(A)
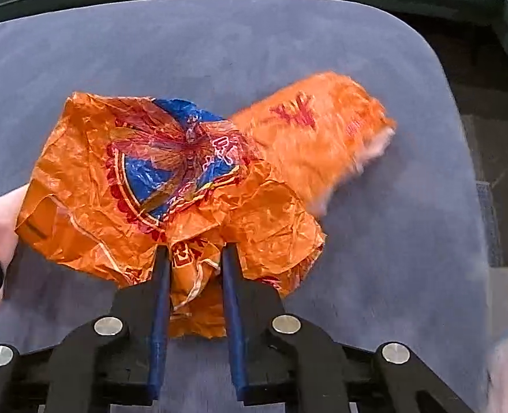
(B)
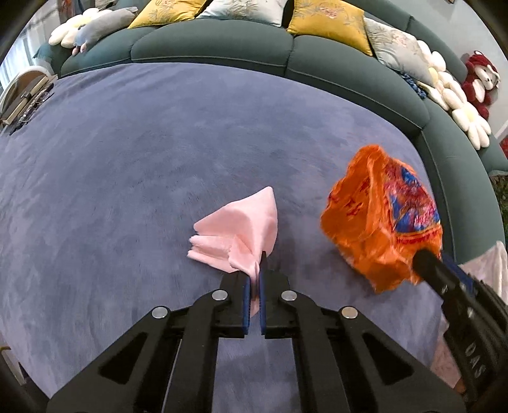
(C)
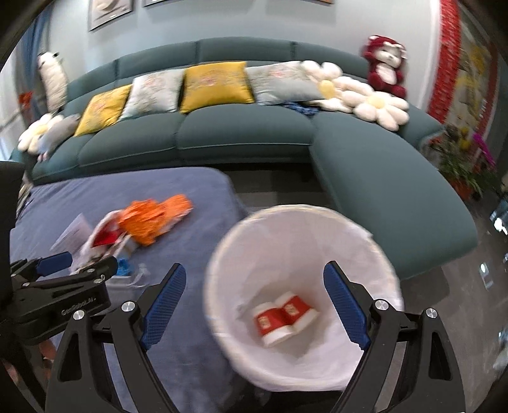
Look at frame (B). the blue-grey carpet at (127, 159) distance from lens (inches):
6.9
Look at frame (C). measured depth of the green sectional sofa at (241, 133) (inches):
35.0
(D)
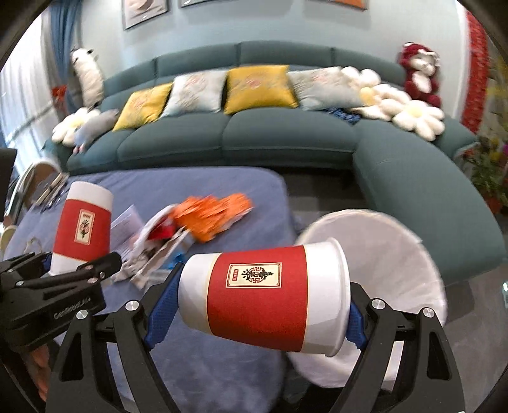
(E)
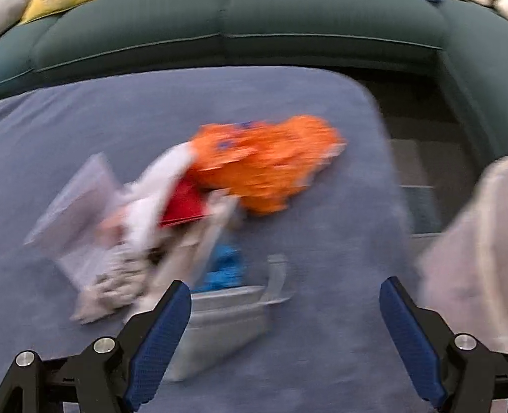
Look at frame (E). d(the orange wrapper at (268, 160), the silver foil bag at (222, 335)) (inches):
6.2
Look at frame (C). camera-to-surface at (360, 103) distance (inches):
41.5
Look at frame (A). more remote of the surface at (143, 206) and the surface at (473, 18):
surface at (473, 18)
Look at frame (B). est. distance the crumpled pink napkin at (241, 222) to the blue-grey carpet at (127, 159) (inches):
6.0
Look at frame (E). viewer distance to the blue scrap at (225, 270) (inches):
9.7
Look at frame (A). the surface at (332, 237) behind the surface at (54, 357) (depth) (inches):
5.1
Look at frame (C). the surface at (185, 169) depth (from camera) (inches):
20.4
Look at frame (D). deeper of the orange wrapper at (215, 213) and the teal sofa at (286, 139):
teal sofa
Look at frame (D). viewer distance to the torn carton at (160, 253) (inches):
12.3
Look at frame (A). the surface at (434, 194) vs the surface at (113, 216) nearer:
surface at (113, 216)
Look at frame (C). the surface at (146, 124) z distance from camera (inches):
35.8
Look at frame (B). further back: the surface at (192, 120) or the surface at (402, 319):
surface at (192, 120)
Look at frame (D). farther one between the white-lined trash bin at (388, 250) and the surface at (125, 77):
surface at (125, 77)
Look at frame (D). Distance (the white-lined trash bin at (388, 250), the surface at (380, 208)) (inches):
15.3
